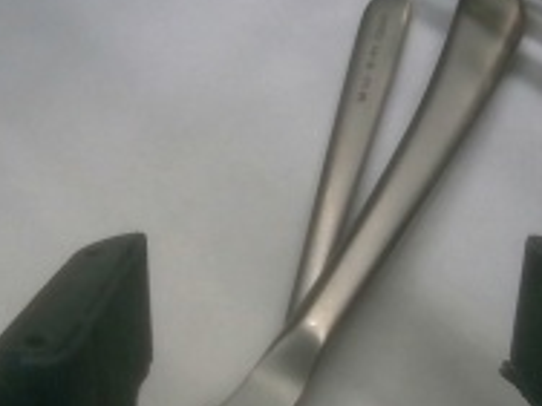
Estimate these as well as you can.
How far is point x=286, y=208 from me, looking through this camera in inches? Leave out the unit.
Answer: 6.3
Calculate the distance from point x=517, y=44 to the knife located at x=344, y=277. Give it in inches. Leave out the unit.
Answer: 3.0
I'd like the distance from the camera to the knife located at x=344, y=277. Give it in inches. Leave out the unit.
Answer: 5.5
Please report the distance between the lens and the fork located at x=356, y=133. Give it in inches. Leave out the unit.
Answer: 6.4
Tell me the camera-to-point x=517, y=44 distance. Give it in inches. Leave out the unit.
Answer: 6.3
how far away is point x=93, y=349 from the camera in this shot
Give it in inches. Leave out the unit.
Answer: 2.9
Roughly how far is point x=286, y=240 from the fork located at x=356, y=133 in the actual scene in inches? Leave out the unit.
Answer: 1.3
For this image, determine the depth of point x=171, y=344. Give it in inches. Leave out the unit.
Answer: 6.0
